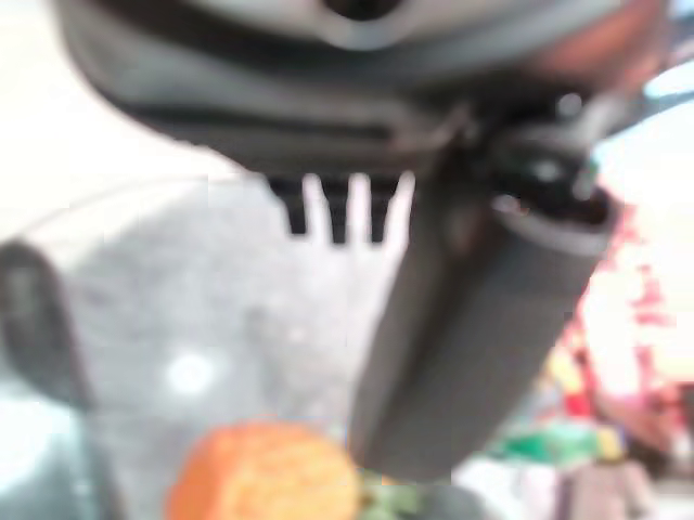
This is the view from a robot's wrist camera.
[INFO] the spot at pixel column 148, row 94 range from camera: 4.7 centimeters
[INFO] camera depth of the spot at pixel column 95, row 385: 20.2 centimeters
[INFO] camera depth of the spot at pixel column 95, row 307: 21.2 centimeters
[INFO] estimated 3D distance, the spot at pixel column 248, row 371 to the spot at pixel column 148, row 94: 26.2 centimeters
[INFO] the spot at pixel column 297, row 197 z distance from camera: 13.0 centimeters
[INFO] camera range to the spot at pixel column 234, row 441: 22.2 centimeters
